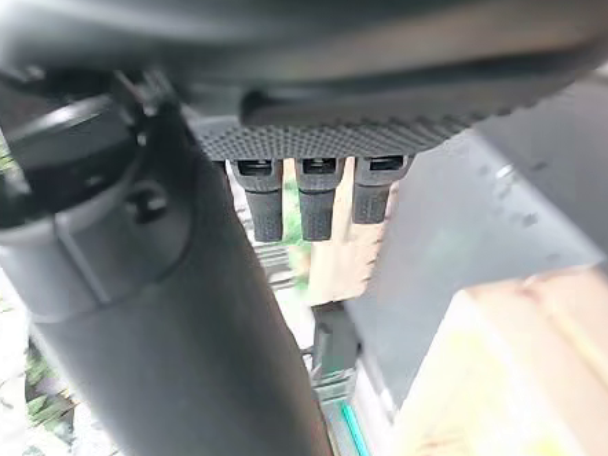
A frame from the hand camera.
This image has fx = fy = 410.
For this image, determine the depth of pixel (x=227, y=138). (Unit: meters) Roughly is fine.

around 0.09 m

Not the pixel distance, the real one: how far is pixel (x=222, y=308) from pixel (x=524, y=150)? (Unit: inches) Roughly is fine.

around 21 in

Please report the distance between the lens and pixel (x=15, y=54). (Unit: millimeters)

around 45 mm

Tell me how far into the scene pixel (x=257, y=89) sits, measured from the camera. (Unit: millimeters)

around 54 mm

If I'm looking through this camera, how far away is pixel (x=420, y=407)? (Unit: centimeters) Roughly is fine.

around 53 cm

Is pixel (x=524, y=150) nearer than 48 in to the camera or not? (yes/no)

yes

